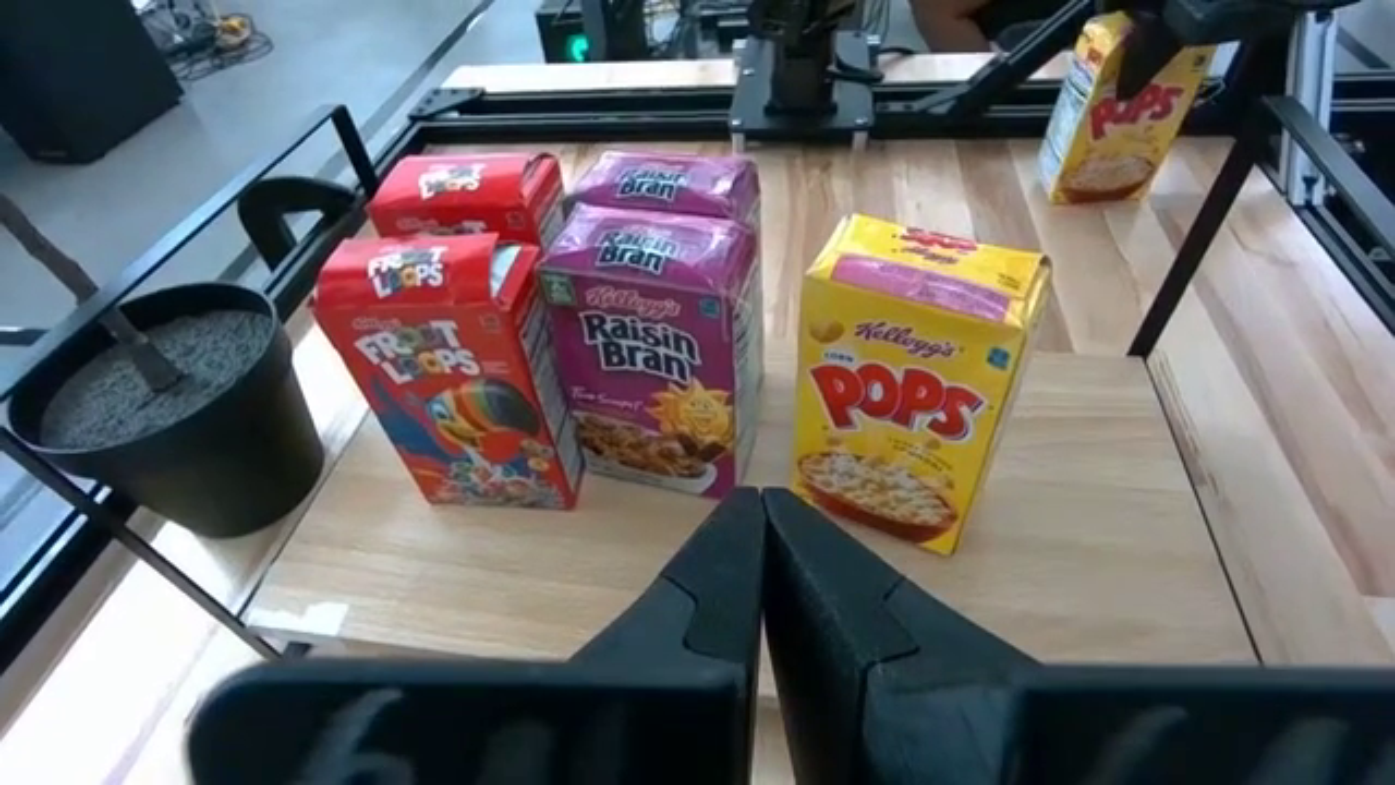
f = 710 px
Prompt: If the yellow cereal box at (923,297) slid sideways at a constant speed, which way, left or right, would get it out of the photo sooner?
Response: Right

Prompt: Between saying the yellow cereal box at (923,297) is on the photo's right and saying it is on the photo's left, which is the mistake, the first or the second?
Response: The second

